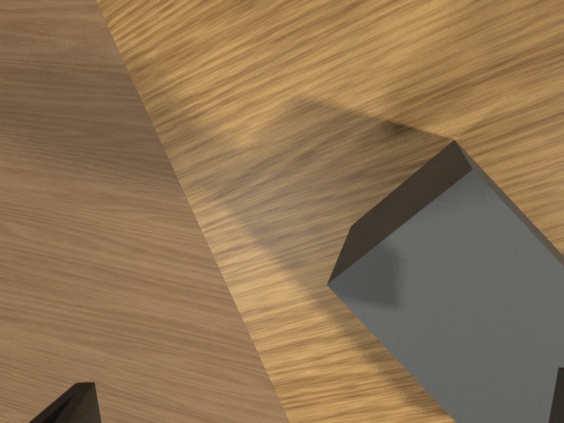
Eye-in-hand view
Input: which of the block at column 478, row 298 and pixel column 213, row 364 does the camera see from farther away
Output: I think pixel column 213, row 364.
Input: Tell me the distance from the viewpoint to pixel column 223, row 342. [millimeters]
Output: Somewhere near 240 mm.
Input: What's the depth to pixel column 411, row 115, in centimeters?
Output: It's about 18.6 cm away.
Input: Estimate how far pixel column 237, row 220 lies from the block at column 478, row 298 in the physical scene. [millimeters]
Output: approx 116 mm
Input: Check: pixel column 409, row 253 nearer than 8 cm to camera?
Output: no
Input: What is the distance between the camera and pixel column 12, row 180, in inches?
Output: Its depth is about 9.8 in.
